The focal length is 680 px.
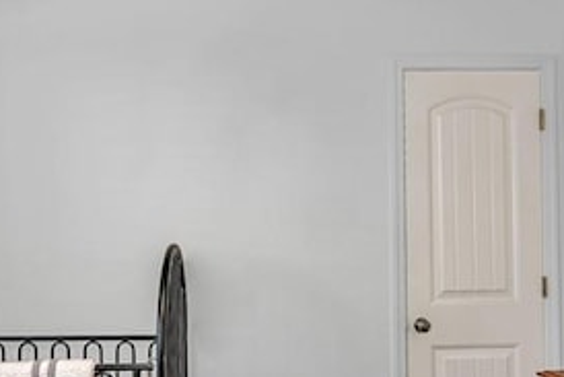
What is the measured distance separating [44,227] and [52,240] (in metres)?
0.06

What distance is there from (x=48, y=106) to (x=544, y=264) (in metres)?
2.23

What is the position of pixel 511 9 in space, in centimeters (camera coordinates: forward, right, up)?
(308, 98, 76)

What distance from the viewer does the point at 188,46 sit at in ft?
9.73

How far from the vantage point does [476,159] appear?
3.01 meters

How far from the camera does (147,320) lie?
2.86m

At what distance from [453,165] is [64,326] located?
180cm

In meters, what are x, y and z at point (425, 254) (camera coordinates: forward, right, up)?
(2.94, 0.61, -0.29)

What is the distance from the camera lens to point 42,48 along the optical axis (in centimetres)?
292

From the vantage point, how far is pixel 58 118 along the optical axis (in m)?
2.91

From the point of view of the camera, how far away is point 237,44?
9.78 feet

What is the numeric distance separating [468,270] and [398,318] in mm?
365

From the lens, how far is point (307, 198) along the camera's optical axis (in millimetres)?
2941

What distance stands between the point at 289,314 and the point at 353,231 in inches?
17.6

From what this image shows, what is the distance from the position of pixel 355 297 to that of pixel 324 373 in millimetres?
351

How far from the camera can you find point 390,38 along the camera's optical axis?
3.04 meters

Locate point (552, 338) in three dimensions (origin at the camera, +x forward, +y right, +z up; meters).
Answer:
(2.94, 1.16, -0.65)

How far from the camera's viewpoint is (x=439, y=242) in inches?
116
